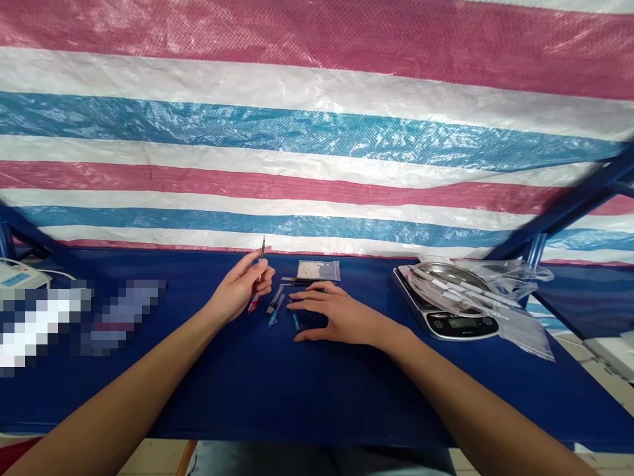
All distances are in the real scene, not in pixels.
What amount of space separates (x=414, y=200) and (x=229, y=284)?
1.362ft

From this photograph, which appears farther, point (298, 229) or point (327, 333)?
point (298, 229)

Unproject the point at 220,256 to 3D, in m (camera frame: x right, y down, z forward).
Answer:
(-0.257, 0.065, 0.530)

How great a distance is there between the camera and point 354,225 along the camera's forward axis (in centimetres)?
50.9

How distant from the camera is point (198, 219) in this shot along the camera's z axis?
48.9 cm

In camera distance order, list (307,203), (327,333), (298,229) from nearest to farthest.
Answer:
1. (327,333)
2. (307,203)
3. (298,229)

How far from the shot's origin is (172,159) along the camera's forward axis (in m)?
0.368

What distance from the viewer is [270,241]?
52.8 centimetres

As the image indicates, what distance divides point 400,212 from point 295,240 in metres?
0.263

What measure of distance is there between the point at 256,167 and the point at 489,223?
19.91 inches

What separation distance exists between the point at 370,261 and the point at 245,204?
0.375 metres

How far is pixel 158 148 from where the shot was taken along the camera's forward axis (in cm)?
35.5

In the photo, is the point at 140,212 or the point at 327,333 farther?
the point at 140,212

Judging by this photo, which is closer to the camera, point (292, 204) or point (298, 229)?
point (292, 204)

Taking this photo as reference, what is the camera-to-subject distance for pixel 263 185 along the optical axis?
16.01 inches

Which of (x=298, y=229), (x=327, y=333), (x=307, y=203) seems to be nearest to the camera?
(x=327, y=333)

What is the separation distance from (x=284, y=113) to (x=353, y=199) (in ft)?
0.750

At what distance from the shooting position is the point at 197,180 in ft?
1.344

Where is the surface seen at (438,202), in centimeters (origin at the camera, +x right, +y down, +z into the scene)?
(25.3, -9.9, 45.5)

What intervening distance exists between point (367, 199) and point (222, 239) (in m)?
0.377

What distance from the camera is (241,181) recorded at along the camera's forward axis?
40.2 cm

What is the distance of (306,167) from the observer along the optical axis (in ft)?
1.206

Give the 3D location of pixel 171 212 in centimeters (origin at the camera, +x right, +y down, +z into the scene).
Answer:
(-35.1, -8.1, 47.1)
